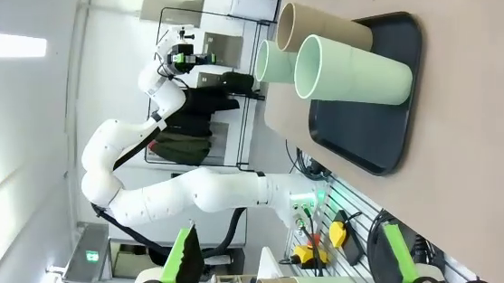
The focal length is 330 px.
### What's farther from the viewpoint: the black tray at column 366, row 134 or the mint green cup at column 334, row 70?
The black tray sits farther back.

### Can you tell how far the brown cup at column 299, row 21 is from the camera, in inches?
The brown cup at column 299, row 21 sits about 19.6 inches away.

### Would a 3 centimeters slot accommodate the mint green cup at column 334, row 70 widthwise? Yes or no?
No.

